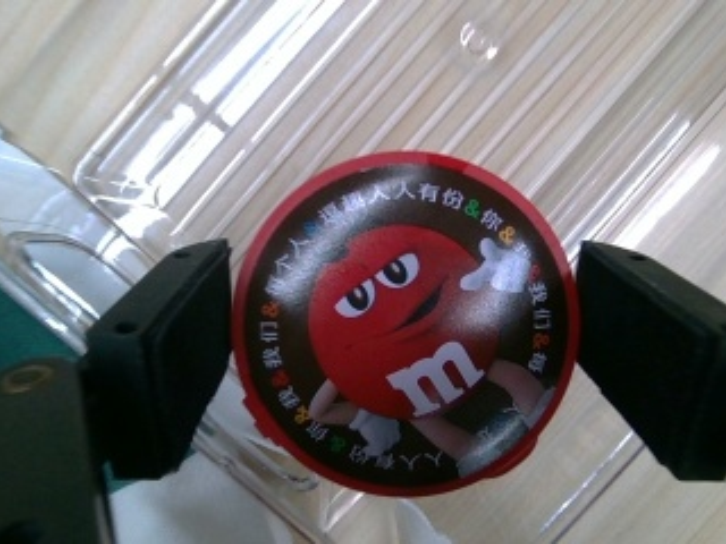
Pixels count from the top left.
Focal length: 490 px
How far does the camera sit from point [584, 438]?
1: 17.2cm
2: 7.8cm
3: 37.8cm
1

Which of point [477, 69] and point [305, 268] is at the front, depth-wise?
1: point [305, 268]
2: point [477, 69]
1

From where this photo was taken, how far away is point [495, 248]?
1: 15.5cm
2: 8.4cm
3: 52.9cm
4: 28.6cm
2

whats closer to the camera point [266, 379] or point [670, 89]
1: point [670, 89]
2: point [266, 379]
2

